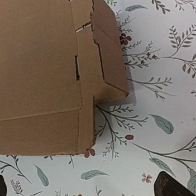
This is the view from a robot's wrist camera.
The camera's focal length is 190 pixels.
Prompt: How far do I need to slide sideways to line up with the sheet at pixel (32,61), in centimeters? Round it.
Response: 6 centimeters left.

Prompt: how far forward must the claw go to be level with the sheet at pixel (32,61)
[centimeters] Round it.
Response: About 17 centimeters, forward only.

